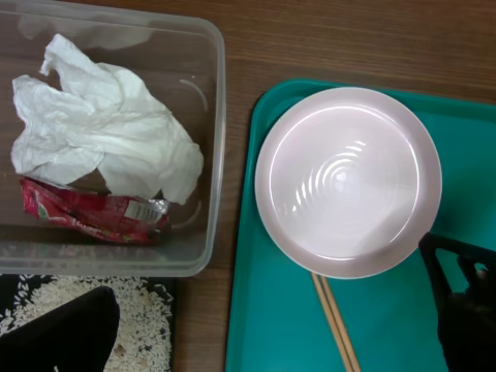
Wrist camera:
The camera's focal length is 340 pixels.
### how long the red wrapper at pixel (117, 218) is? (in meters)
0.123 m

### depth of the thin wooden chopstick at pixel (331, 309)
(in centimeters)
34.9 cm

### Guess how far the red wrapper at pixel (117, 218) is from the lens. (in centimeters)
30.9 cm

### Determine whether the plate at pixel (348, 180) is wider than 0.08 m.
yes

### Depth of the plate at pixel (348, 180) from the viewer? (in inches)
13.5 in

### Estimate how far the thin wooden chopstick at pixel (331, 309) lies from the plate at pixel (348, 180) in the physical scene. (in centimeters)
13.6 cm

